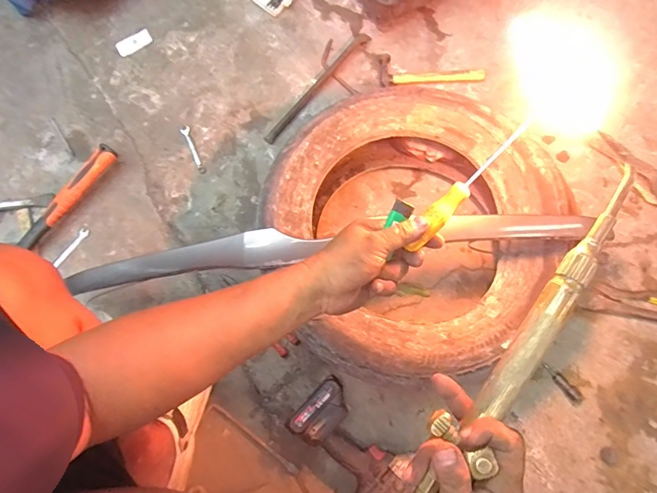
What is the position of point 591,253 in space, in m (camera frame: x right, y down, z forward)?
(0.233, 0.007, 0.375)

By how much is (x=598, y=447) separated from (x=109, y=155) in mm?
1091

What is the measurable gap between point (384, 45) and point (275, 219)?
590 millimetres

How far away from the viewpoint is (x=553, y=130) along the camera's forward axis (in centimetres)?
90.4

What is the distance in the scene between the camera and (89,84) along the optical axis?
0.984 meters

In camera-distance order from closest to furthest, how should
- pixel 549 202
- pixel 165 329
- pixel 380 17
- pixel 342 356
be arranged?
pixel 165 329, pixel 342 356, pixel 549 202, pixel 380 17

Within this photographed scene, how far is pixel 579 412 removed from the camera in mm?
767

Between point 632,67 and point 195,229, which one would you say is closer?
point 195,229

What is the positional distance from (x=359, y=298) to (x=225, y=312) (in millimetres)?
147

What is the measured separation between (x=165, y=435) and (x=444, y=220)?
54.6 cm

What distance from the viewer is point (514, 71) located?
0.943m

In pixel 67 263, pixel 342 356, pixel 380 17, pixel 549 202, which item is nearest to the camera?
pixel 342 356

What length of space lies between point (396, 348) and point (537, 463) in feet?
1.256

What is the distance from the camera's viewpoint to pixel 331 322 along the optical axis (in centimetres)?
64.4

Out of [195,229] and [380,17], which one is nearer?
[195,229]

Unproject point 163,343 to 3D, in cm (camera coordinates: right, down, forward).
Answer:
(-14.7, 8.6, 37.7)

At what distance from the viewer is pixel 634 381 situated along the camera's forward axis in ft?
2.570

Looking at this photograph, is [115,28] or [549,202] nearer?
[549,202]

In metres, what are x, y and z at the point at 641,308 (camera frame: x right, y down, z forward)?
(0.597, 0.118, 0.806)

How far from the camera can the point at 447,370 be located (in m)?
0.625

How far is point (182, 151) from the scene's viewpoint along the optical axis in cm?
94.2

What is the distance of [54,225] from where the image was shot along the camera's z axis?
854mm

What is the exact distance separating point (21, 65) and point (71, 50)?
0.408 feet
